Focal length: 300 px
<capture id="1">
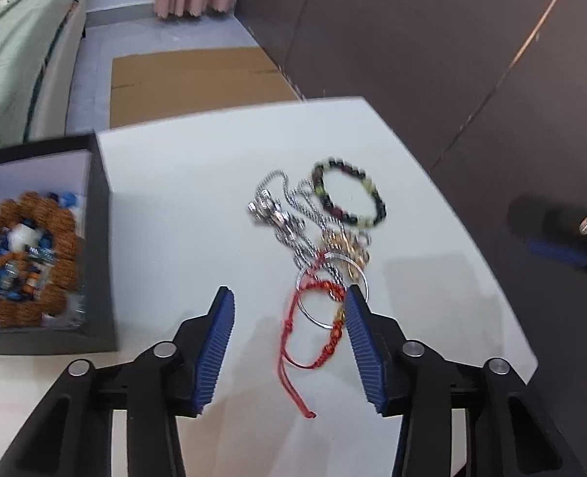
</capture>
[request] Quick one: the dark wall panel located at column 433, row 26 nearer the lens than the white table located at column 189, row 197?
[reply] nope
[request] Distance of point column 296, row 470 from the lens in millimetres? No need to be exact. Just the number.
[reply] 138
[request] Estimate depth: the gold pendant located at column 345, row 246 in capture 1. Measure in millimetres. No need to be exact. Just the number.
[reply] 223
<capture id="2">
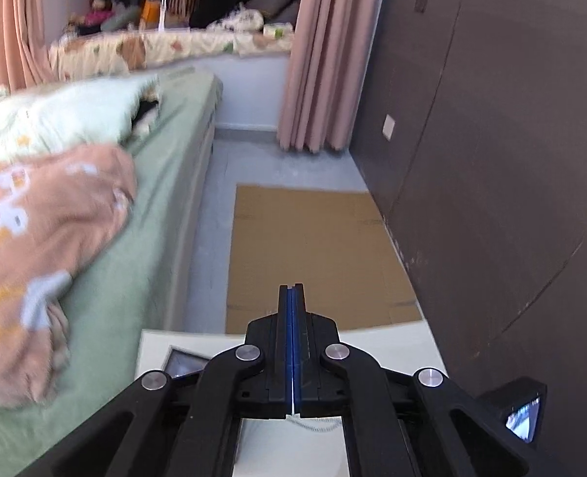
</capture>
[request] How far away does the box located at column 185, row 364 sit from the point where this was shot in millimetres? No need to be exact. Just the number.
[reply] 325
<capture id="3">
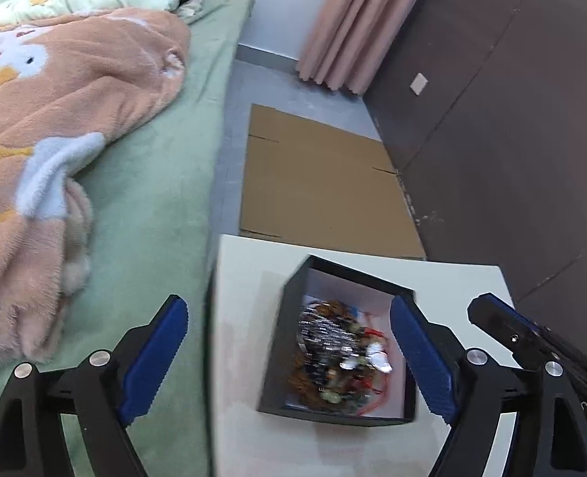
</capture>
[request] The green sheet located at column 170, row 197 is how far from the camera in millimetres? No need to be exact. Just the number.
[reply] 284
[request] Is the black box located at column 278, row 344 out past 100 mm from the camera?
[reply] yep
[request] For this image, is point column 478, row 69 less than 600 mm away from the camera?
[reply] nope
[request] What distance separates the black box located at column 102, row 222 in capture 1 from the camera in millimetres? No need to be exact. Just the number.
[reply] 154
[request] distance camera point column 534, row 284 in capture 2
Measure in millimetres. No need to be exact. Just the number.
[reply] 544
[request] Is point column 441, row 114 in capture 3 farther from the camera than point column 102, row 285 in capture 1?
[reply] yep
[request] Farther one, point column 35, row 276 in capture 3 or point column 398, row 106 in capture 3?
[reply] point column 398, row 106 in capture 3
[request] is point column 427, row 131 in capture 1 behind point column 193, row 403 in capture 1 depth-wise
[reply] yep
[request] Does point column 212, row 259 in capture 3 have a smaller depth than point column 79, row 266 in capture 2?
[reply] yep
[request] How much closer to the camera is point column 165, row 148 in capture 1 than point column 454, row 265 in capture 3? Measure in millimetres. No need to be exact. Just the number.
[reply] 161
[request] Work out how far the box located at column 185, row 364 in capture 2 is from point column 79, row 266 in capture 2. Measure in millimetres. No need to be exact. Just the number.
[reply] 269
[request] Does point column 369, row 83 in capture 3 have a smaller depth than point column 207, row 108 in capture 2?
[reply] nope
